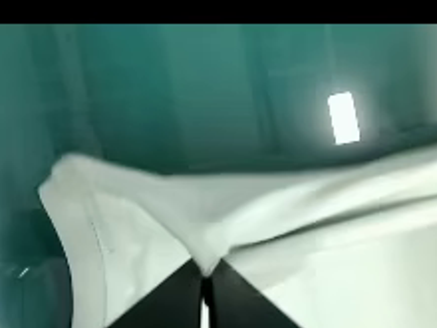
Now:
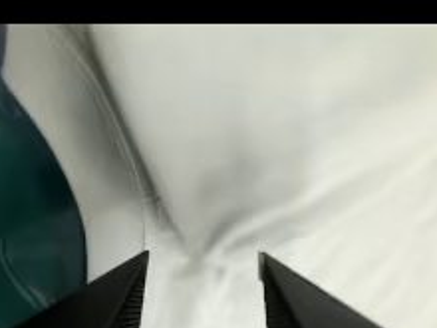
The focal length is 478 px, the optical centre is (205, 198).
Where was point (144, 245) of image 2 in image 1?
[108, 280]
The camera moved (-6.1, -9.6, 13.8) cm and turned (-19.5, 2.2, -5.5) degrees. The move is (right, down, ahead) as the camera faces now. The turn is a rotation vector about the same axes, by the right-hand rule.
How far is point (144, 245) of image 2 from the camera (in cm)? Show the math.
Match in image 1: (108, 280)
Lens distortion: small
Without the rotation = (108, 280) rotated by (19.5, -2.2, 5.5) degrees = (89, 105)
Parallax in y = 105 - 245 = -140 px
Pixels from centre = 105 - 198 = -93 px
Depth = (focal length * move down - pixels from centre * move ahead) / parallax = (478 * (-9.6) - (-93) * 13.8) / (-140) = (-4588.8 - (-1283.4)) / (-140) = -3305.4 / (-140) = 23.6 cm
